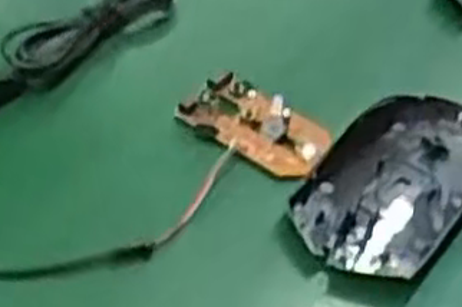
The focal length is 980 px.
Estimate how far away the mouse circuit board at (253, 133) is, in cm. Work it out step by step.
Edge pixels: (199, 91), (319, 162)
Physical size: about 6.4 cm
Size in pixels = sqrt((319 - 199)^2 + (162 - 91)^2) = 139 px
Distance = focal length * physical size / size in pixels = 980 * 6.4 / 139 = 45.1 cm
